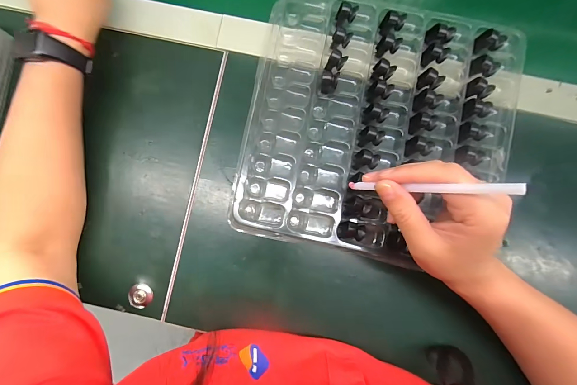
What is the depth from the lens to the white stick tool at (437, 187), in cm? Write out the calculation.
Opposite edges: (349, 187), (526, 189)
Actual span across the line of sight: about 12.7 cm
Span in pixels = sqrt((526 - 349)^2 + (189 - 187)^2) = 177 px
Focal length: about 290 px
Depth = focal length * actual span / span in pixels = 290 * 12.7 / 177 = 20.8 cm
